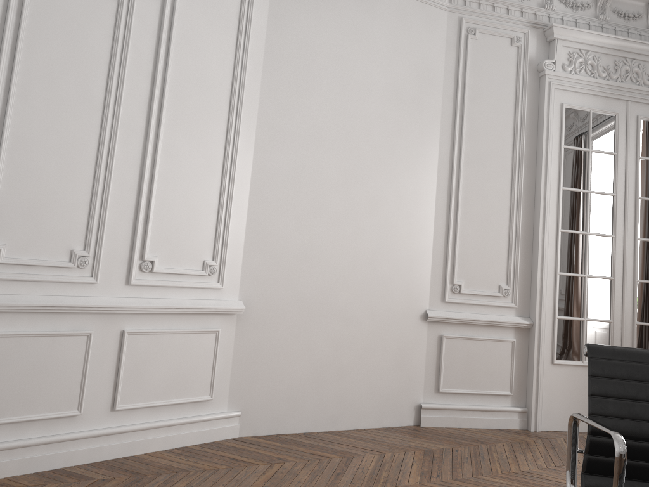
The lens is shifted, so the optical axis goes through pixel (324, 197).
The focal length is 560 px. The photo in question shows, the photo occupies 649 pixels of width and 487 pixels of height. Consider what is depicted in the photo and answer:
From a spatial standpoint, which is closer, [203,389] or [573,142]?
[203,389]

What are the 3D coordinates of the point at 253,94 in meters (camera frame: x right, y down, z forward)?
(-0.45, -0.66, 3.58)

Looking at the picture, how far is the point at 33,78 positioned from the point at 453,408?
3406 millimetres

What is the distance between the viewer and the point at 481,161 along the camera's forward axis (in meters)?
4.33

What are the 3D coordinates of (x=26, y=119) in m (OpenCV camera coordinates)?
(-1.42, -0.37, 2.67)

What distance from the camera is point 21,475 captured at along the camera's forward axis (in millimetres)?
2584

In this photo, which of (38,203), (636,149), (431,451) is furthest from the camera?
(636,149)

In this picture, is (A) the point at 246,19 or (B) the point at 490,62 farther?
(B) the point at 490,62

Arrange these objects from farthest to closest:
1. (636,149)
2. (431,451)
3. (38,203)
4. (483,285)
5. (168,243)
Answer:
(636,149) > (483,285) > (431,451) > (168,243) > (38,203)

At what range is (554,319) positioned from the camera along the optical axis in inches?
168

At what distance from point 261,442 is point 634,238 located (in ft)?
10.8

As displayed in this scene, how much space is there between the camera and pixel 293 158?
146 inches

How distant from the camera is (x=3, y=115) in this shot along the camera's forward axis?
260 cm

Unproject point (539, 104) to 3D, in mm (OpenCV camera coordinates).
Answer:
(1720, -748, 4478)

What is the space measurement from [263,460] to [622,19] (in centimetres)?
440

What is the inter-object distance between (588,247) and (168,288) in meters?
3.21

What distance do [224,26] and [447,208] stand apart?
2073mm

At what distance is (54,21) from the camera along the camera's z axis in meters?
2.76

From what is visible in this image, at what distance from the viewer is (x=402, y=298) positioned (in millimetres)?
4023

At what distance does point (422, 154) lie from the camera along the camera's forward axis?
13.8 feet

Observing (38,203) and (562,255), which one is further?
(562,255)

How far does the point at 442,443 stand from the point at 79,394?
2246 mm

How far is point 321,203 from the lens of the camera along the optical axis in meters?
3.77
